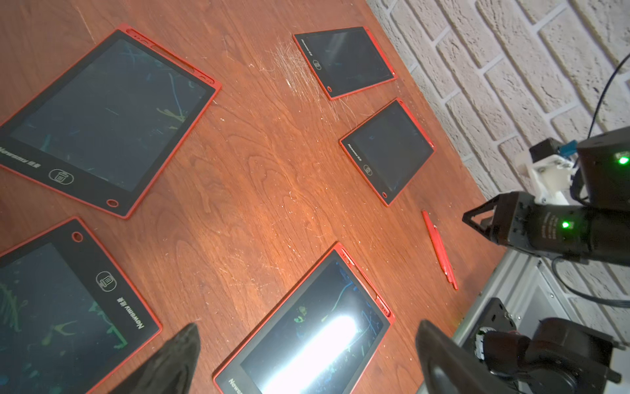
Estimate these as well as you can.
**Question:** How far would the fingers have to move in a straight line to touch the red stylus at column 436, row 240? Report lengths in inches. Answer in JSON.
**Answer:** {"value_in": 15.8}

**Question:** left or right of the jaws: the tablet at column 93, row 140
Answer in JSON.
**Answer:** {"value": "left"}

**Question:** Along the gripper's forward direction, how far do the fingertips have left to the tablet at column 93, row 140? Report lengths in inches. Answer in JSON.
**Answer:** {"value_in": 7.7}

